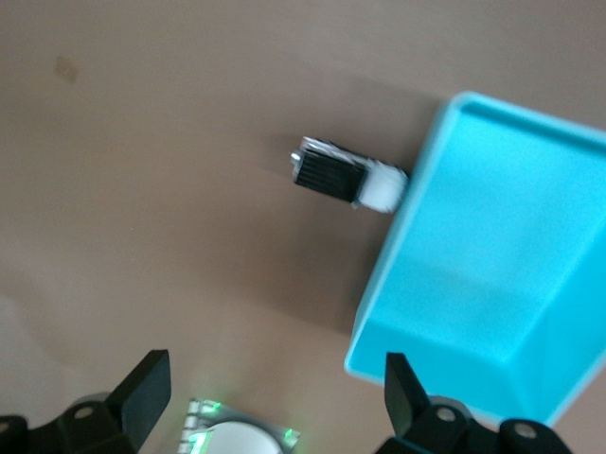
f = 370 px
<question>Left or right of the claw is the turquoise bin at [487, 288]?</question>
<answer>right</answer>
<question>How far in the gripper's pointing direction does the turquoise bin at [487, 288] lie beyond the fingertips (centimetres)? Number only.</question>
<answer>29.7</answer>
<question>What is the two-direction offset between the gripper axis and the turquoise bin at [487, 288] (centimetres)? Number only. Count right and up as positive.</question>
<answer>24.6, -5.1</answer>
